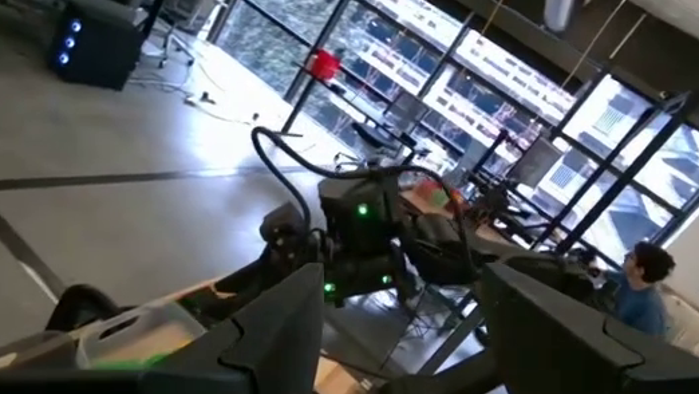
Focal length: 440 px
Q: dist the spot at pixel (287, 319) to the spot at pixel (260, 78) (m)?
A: About 5.346 m, straight-line.
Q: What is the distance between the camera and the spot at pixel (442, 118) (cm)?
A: It's about 456.8 cm away.
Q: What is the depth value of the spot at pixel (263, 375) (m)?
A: It's 0.061 m away.
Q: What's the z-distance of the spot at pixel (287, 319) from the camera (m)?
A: Estimated at 0.074 m.
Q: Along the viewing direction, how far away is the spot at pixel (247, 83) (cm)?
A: The spot at pixel (247, 83) sits about 506.2 cm away.
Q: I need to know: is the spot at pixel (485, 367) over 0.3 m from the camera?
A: Yep
